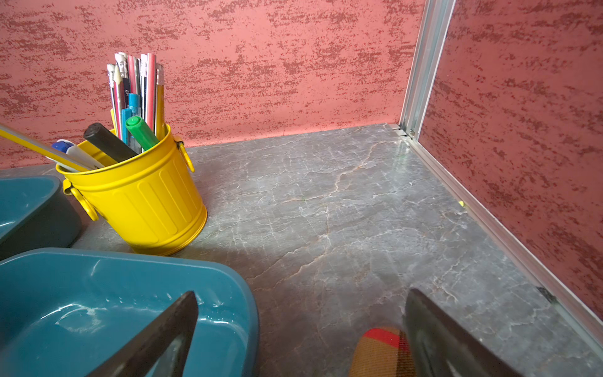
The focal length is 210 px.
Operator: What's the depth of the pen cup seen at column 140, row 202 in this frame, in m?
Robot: about 0.199 metres
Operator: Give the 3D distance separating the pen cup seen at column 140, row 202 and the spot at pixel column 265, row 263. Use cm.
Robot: about 13.3 centimetres
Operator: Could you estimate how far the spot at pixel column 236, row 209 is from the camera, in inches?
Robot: about 11.5 inches
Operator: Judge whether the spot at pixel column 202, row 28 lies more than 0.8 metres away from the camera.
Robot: no
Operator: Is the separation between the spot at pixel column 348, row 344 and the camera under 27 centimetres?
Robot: yes
